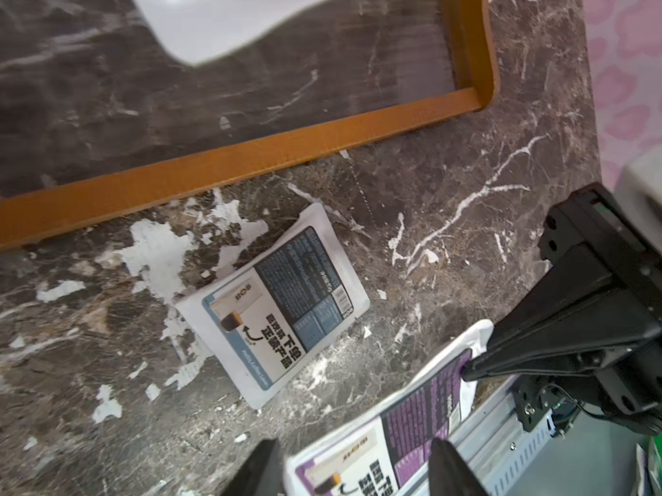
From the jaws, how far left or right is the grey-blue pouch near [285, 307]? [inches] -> 2.1 inches left
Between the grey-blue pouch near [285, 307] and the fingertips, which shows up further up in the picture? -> The grey-blue pouch near [285, 307]
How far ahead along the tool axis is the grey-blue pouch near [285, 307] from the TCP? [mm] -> About 145 millimetres
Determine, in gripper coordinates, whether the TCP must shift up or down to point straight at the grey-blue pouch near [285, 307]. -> Down
